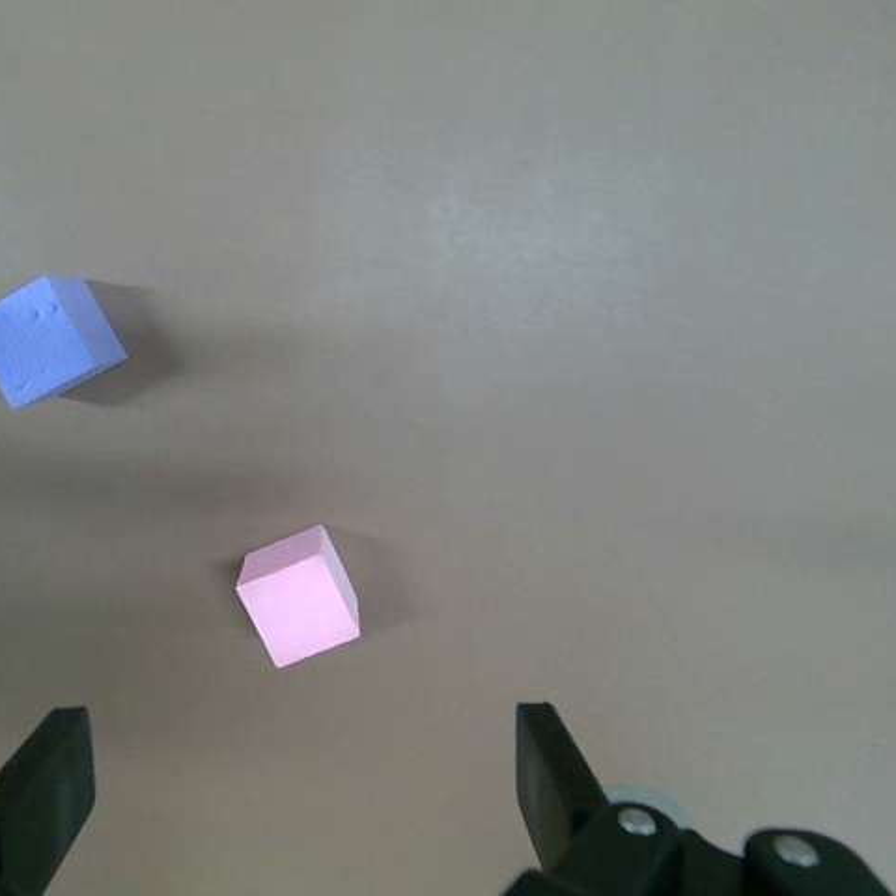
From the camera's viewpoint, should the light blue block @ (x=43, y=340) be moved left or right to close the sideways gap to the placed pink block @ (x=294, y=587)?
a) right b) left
a
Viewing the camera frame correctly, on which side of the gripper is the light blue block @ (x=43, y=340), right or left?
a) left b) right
a
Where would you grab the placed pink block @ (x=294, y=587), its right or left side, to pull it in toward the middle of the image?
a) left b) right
b
